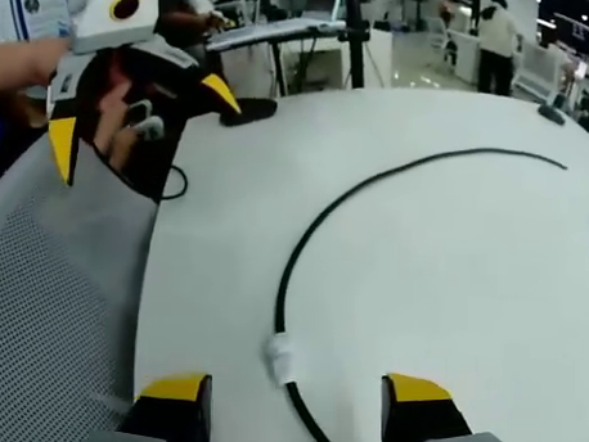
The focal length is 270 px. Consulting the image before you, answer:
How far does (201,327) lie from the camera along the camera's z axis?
187mm

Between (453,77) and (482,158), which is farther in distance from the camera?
(453,77)

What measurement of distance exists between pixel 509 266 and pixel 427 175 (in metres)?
0.144

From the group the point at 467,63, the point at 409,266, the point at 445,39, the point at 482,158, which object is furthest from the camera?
the point at 445,39

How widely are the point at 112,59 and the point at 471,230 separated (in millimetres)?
373

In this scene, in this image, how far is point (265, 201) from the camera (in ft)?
0.928

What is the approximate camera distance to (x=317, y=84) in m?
2.317

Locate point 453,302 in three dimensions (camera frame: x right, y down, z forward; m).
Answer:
(0.125, 0.061, 0.180)

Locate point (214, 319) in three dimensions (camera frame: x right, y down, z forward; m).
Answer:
(-0.061, 0.074, 0.191)

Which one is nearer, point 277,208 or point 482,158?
point 277,208

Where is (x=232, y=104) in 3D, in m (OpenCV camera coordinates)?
(-0.053, -0.102, 0.218)

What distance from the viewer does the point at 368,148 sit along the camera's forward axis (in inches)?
13.47

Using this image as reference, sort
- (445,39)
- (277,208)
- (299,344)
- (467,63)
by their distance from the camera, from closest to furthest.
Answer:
(299,344) → (277,208) → (467,63) → (445,39)

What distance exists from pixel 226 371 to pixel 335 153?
0.277 meters

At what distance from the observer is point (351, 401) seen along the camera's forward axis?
14.0 cm

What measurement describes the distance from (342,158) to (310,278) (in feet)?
0.581

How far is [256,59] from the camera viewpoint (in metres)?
1.388

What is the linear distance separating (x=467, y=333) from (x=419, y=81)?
356.5 centimetres

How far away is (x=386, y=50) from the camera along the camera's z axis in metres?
1.605

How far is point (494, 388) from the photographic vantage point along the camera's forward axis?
0.408 ft

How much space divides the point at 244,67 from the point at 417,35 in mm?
4160

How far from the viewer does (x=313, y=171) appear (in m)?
0.313
